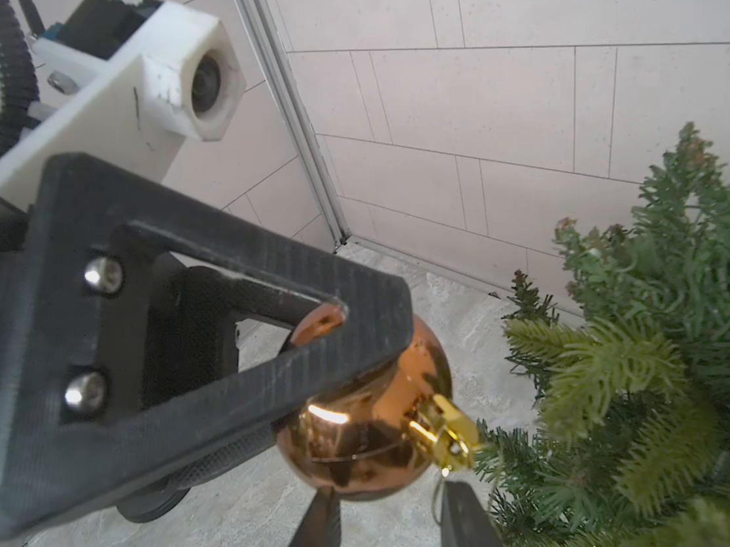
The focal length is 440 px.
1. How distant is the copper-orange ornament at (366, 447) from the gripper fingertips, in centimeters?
1.3 centimeters
